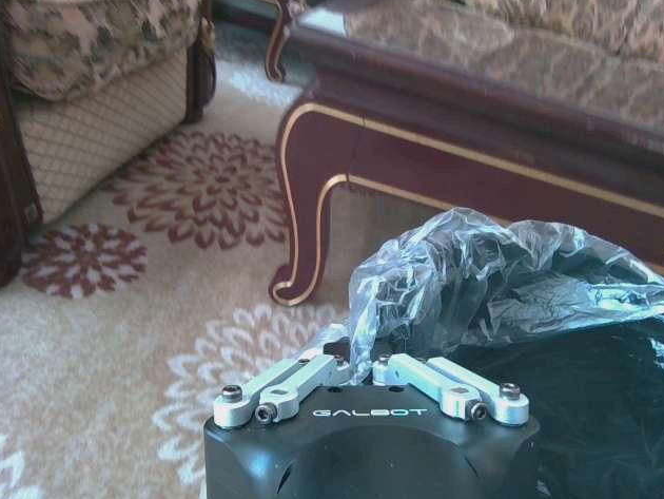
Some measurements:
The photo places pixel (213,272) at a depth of 84.7 centimeters.
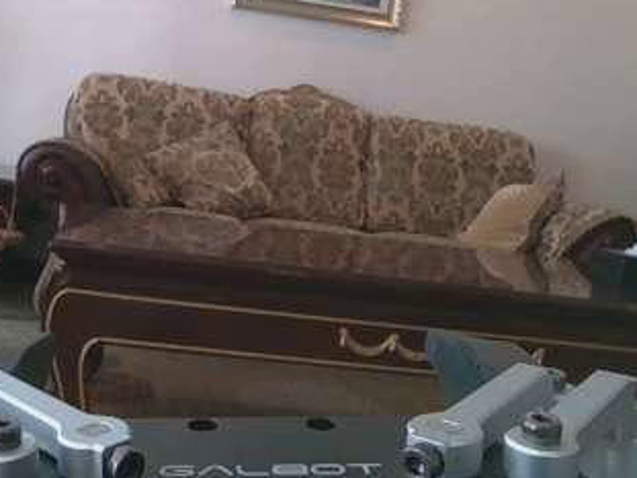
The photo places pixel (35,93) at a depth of 337.6 centimeters.
